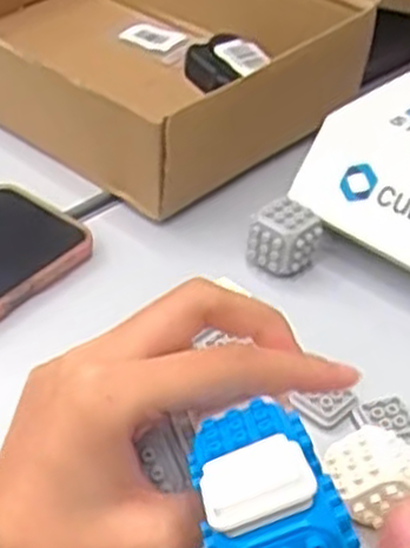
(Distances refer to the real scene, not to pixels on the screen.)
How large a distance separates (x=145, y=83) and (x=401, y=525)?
46.3 centimetres

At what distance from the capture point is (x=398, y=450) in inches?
13.82

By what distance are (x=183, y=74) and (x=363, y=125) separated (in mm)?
197

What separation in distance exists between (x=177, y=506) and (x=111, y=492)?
2.3cm

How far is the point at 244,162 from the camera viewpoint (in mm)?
558

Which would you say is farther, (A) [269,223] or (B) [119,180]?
(B) [119,180]

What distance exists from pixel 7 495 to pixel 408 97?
14.50 inches

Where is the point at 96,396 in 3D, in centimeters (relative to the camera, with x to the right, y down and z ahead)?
(-3.3, 3.7, 24.3)

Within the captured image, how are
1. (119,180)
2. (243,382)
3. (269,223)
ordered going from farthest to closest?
(119,180) → (269,223) → (243,382)

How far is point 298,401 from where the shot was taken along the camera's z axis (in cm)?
40.8

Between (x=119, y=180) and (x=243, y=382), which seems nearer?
(x=243, y=382)

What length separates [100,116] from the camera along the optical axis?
20.16 inches

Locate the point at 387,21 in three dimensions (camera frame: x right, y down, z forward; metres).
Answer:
(0.124, -0.170, 0.630)

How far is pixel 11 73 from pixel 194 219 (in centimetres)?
15.2

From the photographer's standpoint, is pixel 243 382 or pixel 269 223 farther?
pixel 269 223

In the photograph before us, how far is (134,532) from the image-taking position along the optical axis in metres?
0.243

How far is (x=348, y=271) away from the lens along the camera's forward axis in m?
0.498

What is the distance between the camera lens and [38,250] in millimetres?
464

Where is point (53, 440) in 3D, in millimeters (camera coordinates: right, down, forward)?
(-47, 52, 247)

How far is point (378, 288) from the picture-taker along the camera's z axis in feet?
1.609

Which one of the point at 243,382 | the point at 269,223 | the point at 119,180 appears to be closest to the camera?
the point at 243,382

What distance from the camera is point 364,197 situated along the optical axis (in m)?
0.484
